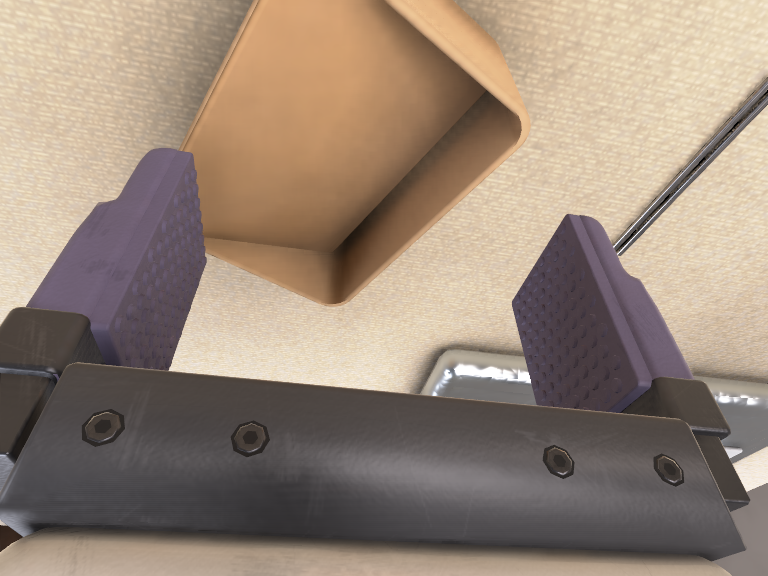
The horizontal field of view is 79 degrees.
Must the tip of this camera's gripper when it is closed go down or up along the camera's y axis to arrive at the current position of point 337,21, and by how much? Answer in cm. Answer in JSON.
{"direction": "up", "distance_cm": 6.1}

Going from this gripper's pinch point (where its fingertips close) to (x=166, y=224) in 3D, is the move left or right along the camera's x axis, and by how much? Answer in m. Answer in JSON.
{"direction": "left", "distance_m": 0.042}

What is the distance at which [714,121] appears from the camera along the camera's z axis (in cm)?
21.4

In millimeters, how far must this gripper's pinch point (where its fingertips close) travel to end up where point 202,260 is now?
50

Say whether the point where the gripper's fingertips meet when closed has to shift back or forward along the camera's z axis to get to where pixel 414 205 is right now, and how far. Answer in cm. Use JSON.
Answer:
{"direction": "forward", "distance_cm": 6.4}

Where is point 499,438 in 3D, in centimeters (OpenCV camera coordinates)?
(1.7, 2.2, 6.8)

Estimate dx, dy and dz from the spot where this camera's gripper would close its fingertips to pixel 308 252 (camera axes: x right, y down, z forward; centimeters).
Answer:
(-3.5, -0.3, 9.6)

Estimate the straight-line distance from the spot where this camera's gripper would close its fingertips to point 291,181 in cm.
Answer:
6.6

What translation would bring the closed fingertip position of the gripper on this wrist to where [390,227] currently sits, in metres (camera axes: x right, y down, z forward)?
(0.005, -0.013, 0.074)

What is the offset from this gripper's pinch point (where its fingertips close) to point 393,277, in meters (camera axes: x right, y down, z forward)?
(0.008, 0.007, 0.159)

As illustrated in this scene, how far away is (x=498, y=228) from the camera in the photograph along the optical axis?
0.855ft

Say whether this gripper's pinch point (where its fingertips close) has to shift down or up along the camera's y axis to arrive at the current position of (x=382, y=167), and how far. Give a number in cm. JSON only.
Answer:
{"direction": "up", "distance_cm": 3.6}

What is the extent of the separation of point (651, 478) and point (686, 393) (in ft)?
0.089

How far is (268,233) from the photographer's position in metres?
0.204

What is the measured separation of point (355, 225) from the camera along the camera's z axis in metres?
0.223

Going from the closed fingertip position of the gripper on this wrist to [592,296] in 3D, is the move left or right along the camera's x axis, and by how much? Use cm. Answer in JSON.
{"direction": "right", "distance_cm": 5.0}

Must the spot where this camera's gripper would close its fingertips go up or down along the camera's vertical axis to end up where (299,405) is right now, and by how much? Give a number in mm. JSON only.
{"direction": "down", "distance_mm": 30}

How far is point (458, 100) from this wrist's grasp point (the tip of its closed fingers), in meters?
0.077

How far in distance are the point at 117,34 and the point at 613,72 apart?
0.202 meters

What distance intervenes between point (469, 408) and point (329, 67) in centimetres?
11.6
